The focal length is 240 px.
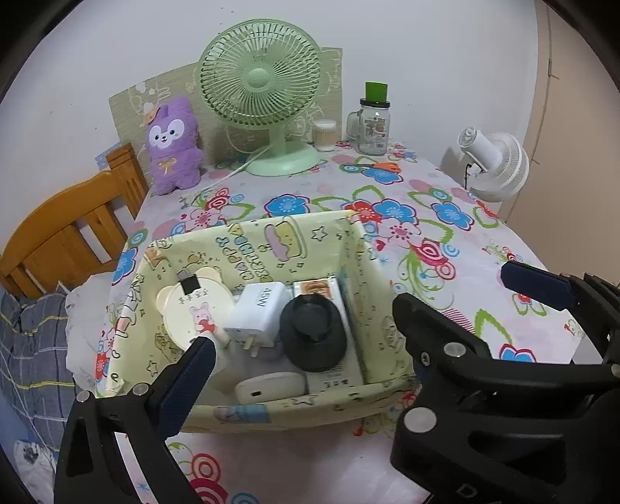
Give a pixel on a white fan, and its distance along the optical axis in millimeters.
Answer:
(498,165), 568 millimeters

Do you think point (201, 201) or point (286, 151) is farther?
point (286, 151)

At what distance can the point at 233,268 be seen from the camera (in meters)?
0.219

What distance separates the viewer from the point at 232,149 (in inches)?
21.08

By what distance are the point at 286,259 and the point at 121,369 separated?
0.560ft

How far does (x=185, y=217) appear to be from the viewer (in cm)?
38.4

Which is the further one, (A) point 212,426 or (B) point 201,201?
(B) point 201,201

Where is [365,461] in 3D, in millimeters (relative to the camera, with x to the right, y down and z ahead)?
(44, 158, 148)

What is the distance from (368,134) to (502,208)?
1.118 metres

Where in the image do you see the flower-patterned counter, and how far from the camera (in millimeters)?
(434, 240), 311 millimeters

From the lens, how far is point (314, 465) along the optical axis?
0.148m

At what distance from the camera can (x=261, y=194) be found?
16.25 inches

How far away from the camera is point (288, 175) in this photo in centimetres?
46.0

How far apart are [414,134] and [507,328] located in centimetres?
69.2

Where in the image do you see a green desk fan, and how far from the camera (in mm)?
[264,101], 313 mm

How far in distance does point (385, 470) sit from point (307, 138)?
0.692 m

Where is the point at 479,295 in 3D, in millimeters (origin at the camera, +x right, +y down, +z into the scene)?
(213, 31, 249)

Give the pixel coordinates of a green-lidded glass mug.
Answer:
(373,120)

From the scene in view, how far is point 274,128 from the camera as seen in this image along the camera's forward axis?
438 mm

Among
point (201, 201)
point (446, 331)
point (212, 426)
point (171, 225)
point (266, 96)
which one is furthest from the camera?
point (201, 201)

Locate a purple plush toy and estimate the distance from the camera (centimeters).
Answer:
[173,147], 39.3 centimeters

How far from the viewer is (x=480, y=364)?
5.2 cm
